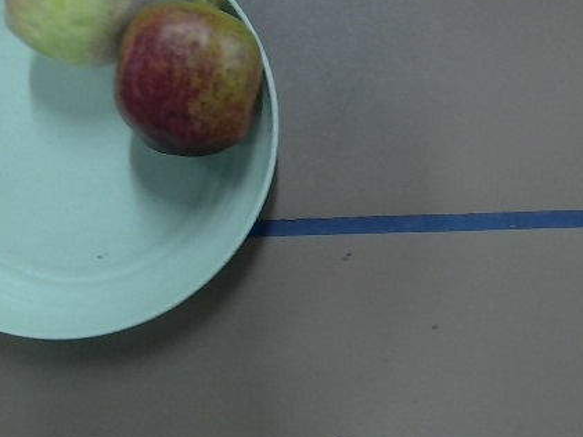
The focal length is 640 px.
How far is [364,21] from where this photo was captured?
0.385m

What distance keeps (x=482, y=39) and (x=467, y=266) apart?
0.135 metres

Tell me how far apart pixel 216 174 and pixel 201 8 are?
0.300 ft

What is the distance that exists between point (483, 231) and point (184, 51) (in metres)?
0.193

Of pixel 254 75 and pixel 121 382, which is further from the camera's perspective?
pixel 121 382

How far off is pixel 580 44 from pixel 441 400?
0.741ft

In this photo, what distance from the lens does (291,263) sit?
14.59 inches

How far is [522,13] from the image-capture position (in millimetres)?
382

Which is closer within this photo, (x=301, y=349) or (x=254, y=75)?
(x=254, y=75)

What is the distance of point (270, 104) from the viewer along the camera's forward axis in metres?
0.350

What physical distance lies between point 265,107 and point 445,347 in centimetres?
17.0

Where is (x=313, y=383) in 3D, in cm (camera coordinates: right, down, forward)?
(1.3, 9.5, 36.2)

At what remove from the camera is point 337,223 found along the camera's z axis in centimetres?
37.2

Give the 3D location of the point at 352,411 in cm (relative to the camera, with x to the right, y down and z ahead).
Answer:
(3.5, 11.1, 36.0)

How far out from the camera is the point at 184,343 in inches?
14.47

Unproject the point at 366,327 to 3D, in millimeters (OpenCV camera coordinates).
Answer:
(43, 63, 365)

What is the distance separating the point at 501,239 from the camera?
367mm

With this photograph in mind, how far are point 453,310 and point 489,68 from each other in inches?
5.70

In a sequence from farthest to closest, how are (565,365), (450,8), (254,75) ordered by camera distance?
(450,8)
(565,365)
(254,75)

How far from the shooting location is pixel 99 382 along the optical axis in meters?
0.367

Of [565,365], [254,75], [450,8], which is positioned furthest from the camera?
[450,8]

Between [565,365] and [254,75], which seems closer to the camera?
[254,75]

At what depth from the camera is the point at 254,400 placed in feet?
1.189
